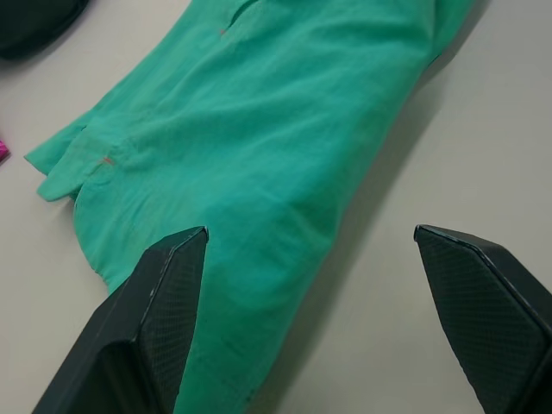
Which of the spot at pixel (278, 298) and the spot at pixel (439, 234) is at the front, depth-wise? The spot at pixel (439, 234).
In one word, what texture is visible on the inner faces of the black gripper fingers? Ridged
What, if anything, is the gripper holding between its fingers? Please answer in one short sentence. The gripper is open and is not holding anything.
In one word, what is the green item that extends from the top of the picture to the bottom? Cloth
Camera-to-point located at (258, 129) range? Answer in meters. 0.149 metres.
